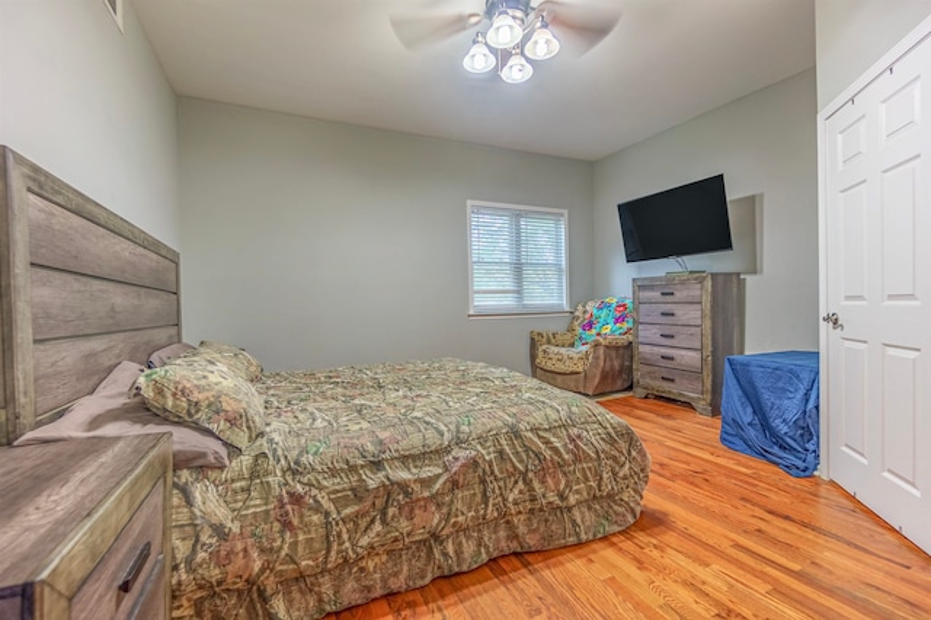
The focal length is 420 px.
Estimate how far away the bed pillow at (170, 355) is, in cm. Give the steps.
Edge pixels: (147, 366), (192, 344)
Physical size ≈ 26.0 cm
Size in the image = √((192 - 147)² + (366 - 344)²) = 50 px
Distance from the camera = focal length × physical size / size in the image = 420 × 26.0 / 50 = 218.4 cm
